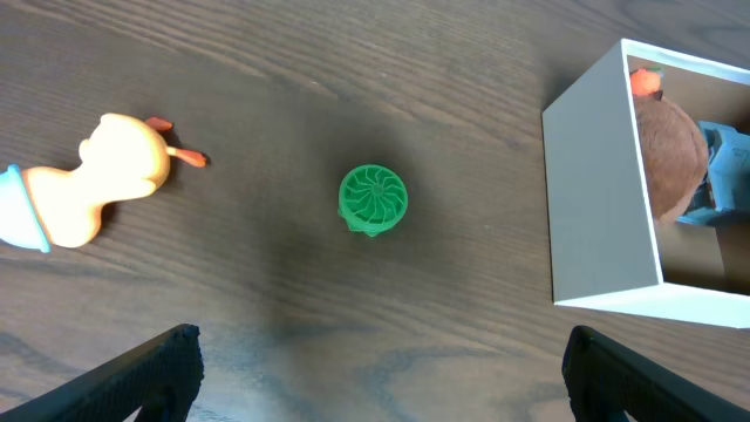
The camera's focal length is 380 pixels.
To get the blue cap at (21,232) sliding away from the green round toy, which side of it do I hit, left or right, camera view?
A. left B. right
Answer: B
If a robot that mixes up left and right were told to grab the one on the right in this view, which of the blue cap at (21,232) or the green round toy would it grab?
A. the blue cap B. the green round toy
Answer: A
